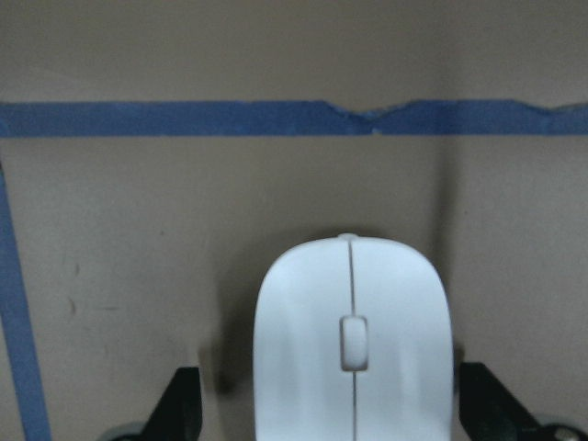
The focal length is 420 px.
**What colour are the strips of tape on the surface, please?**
Blue

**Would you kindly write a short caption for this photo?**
A gripper lines up with a computer mouse on a plain surface marked with tape.

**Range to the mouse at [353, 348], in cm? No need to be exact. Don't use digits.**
Twelve centimetres.

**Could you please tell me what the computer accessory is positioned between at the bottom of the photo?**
The mouse is between the two dark fingers of the gripper.

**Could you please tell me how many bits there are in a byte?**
Eight bits

